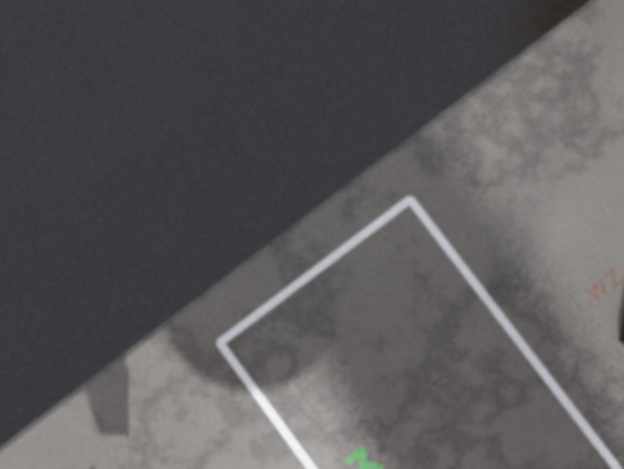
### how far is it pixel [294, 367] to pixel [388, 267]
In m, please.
0.050 m

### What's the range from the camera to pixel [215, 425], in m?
0.200 m

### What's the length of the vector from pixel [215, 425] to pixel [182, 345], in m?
0.032 m

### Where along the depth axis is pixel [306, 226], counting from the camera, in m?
0.200 m

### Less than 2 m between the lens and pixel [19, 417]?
yes

